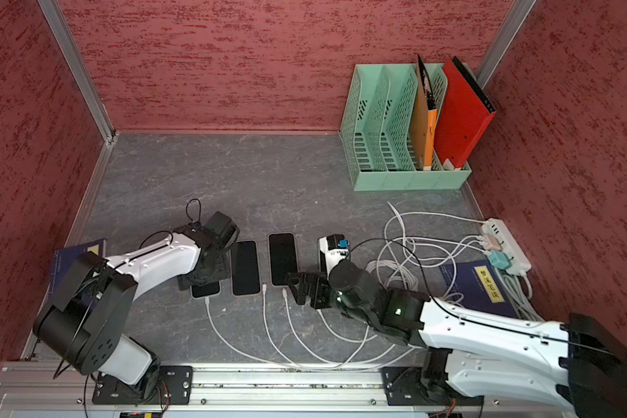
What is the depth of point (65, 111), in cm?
101.2
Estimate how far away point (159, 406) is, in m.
0.73
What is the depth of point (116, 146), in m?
1.21
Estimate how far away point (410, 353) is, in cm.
79.6
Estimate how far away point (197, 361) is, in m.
0.79
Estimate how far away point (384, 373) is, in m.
0.77
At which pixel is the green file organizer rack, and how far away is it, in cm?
(372, 125), 118.1 cm
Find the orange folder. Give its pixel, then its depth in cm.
(424, 144), 95.3 cm
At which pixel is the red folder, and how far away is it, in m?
(456, 136), 0.950 m
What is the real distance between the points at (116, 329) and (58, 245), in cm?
64.8
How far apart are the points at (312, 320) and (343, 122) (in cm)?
64.4
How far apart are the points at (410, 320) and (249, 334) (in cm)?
39.6
